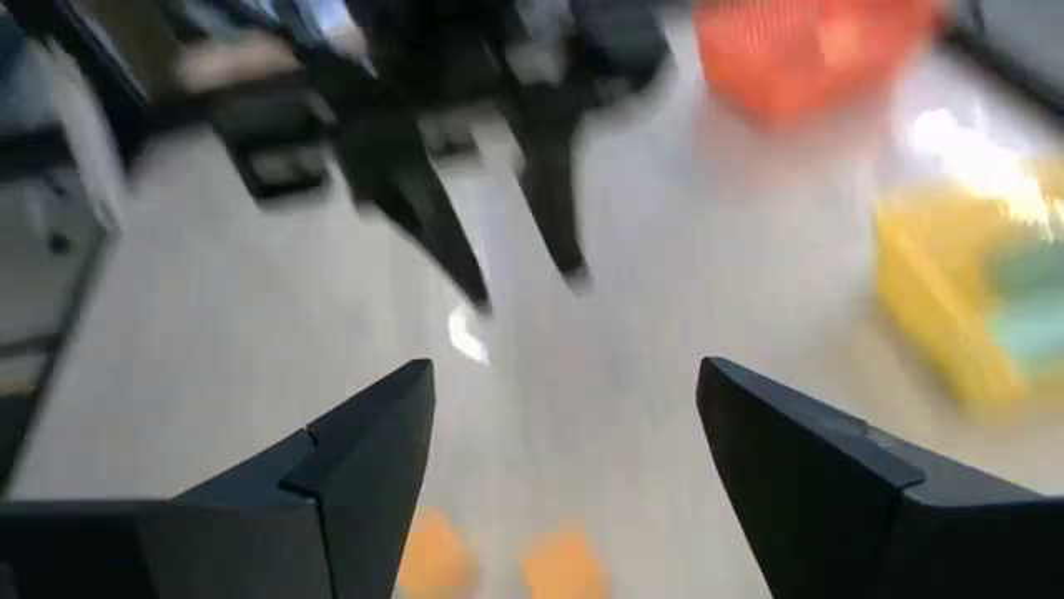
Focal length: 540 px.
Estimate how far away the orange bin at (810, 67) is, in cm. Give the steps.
True size ≈ 14.8 cm
Opposite edges: (704, 63), (903, 63)
Size in pixels = 903 - 704 = 199 px
Depth = focal length * true size / size in pixels = 540 * 14.8 / 199 = 40.2 cm
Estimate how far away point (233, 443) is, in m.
0.313
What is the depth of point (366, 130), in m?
0.195
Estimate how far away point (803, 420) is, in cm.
7.8
